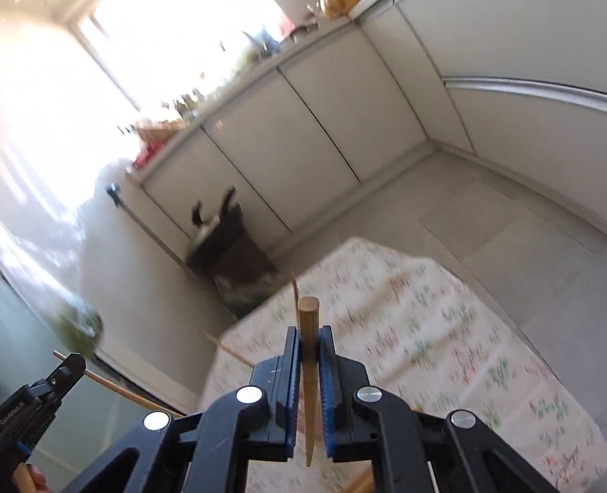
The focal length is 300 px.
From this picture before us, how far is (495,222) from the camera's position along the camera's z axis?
2.613 ft

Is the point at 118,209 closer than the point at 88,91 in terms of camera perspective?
Yes

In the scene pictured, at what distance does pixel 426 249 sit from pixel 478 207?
242 mm

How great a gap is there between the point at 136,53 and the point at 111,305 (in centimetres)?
167.0

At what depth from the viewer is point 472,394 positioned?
11.59 inches

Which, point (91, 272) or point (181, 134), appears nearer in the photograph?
point (91, 272)

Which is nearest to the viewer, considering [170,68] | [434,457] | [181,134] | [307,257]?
[434,457]

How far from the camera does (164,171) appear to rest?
122.8 centimetres

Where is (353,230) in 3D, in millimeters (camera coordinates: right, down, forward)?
(215, -68, 1288)

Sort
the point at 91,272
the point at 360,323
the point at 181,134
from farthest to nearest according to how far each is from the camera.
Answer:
1. the point at 181,134
2. the point at 91,272
3. the point at 360,323

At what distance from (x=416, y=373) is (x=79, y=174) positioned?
3.998 ft

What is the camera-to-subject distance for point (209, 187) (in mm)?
1293

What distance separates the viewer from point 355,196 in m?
1.413

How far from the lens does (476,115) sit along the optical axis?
2.540ft

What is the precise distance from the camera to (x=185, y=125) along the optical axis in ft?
3.799

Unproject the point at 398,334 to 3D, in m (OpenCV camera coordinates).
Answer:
(0.150, 0.138, 0.442)

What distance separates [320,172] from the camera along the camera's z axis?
132.7 centimetres

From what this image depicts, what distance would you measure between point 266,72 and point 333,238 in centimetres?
78.6

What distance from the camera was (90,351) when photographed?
402 mm

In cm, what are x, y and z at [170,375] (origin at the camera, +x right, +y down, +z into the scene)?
(-39.7, 37.6, 77.1)

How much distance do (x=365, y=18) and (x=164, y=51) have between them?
1.264 meters

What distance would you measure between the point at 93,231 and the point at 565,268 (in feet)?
4.534

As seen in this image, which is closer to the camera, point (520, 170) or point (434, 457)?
point (434, 457)
